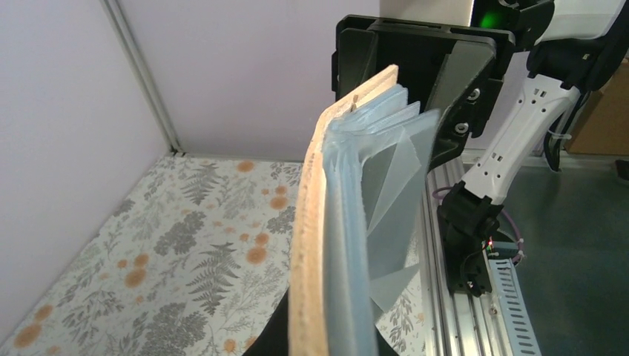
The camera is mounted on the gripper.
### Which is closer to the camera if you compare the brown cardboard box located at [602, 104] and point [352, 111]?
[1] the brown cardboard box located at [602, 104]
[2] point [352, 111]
2

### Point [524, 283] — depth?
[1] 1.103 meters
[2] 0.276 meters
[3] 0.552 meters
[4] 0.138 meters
3

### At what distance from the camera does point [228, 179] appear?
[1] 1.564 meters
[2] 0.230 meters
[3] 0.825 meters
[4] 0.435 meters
3

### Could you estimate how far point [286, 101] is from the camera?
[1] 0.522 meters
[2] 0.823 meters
2

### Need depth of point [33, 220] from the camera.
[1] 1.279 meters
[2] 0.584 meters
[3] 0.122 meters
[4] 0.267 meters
2

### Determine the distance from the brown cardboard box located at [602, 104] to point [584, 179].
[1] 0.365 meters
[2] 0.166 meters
2

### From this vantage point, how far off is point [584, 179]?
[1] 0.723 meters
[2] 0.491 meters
1

